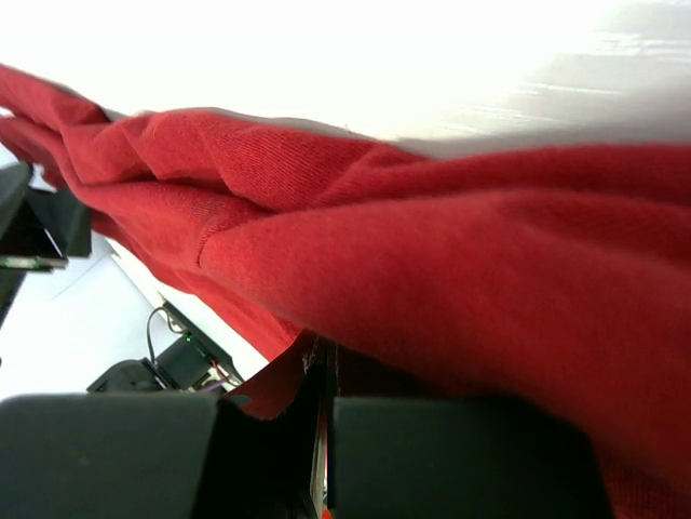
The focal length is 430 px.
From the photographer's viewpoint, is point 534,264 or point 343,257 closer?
point 534,264

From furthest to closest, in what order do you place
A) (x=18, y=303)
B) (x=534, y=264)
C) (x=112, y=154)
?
(x=18, y=303) → (x=112, y=154) → (x=534, y=264)

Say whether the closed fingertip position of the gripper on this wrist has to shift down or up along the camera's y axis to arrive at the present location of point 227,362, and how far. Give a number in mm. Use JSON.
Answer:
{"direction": "down", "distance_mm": 98}

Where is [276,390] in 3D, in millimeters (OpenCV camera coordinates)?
(-13, 24, 80)

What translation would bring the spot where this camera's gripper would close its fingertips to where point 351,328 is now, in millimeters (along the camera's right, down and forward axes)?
(6, -6, -63)

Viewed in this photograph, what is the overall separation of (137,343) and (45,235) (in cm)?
56.6

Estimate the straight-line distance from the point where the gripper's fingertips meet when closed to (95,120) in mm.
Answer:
157

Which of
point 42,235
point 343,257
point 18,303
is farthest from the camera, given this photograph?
point 18,303

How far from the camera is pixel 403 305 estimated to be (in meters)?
0.076

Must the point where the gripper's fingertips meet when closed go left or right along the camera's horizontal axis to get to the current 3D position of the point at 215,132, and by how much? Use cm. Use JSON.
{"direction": "left", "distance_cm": 3.3}

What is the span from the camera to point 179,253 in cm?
16.4

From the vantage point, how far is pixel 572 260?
0.195 ft

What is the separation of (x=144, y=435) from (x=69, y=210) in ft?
1.286

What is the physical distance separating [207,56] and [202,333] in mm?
464

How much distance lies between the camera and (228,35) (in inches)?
3.97

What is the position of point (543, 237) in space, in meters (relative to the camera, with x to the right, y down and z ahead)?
(0.029, -0.004, 0.062)

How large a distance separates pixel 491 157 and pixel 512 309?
0.026 m

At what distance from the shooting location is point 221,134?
0.121 meters

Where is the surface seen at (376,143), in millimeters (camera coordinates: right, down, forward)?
(6, -26, 92)

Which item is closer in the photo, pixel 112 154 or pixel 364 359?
pixel 364 359

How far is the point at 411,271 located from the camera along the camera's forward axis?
7.4 cm

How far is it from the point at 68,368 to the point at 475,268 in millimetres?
922

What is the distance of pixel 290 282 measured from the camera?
93 mm

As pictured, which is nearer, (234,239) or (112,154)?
(234,239)

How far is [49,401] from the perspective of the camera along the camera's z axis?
3.4 cm

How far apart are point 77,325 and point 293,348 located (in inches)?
32.55

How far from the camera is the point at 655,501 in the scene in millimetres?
64
